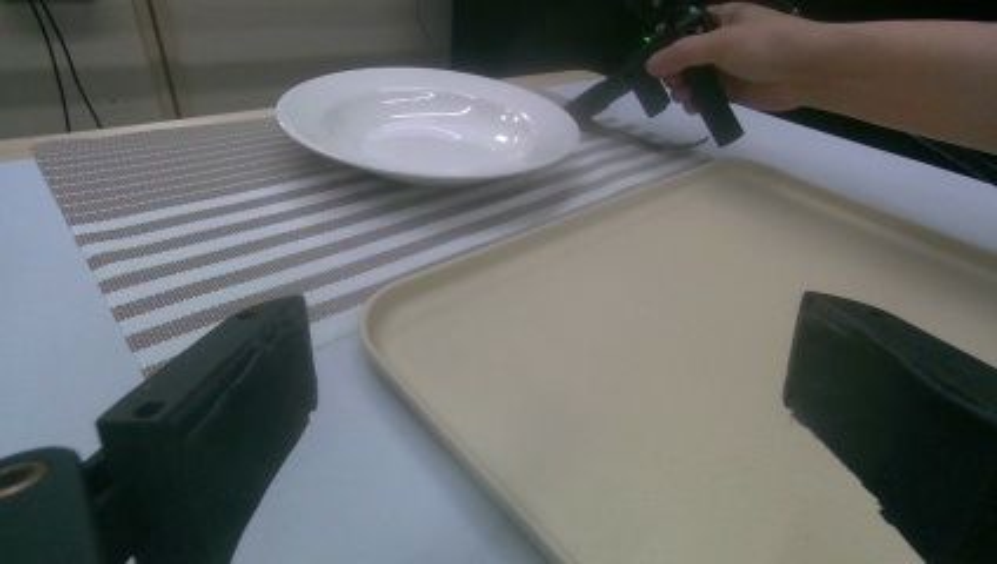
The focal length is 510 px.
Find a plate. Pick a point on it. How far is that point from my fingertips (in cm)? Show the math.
Where the fingertips would meet: at (542, 316), depth ≈ 11.4 cm
Plate: at (426, 125), depth ≈ 42.0 cm
Forward = object depth − fingertip depth = 42.0 − 11.4 = 30.6 cm
Right of the fingertips ≈ -6.9 cm
Down from the fingertips ≈ -13.7 cm
Distance = √(forward² + right² + down²) = √(30.6² + (-6.9)² + (-13.7)²) = 34.2 cm
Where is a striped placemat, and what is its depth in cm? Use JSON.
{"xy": [222, 222], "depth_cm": 28.4}
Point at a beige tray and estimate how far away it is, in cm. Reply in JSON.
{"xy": [584, 348], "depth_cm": 23.5}
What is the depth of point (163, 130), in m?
0.369
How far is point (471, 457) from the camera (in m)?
0.171
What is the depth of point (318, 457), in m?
0.177
